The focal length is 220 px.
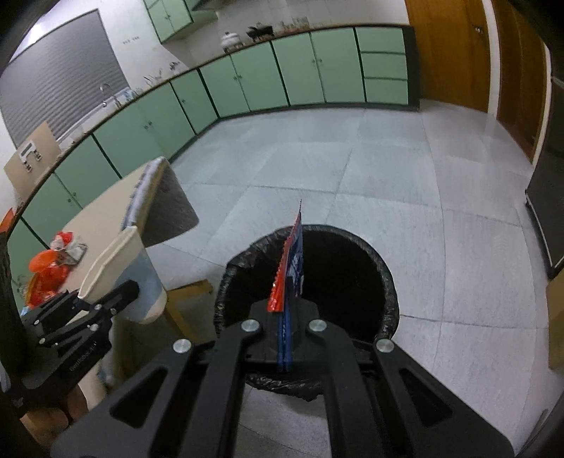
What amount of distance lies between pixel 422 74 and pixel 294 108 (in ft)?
4.50

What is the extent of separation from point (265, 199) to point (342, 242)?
0.68 metres

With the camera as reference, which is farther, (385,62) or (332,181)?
(385,62)

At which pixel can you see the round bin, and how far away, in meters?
(384, 282), 0.340 meters

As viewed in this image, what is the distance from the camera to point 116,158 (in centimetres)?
128.9

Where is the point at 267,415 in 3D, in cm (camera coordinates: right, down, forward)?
(-4.9, 52.2, 44.4)

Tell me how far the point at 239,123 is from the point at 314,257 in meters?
1.99

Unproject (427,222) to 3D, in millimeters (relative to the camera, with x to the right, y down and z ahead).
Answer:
(560, -33, 718)

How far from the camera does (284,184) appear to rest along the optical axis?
1092 millimetres

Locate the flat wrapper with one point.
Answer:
[290, 267]

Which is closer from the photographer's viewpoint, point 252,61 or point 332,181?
point 332,181

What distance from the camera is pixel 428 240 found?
66.9cm

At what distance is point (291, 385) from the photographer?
0.27 meters

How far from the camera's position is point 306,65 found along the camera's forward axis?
4.630 feet

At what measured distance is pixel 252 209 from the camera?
1.02 metres

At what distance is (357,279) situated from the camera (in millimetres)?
439

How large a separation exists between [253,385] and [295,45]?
2.04 m

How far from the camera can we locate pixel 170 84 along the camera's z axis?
4.969 feet

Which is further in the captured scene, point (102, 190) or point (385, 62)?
point (102, 190)
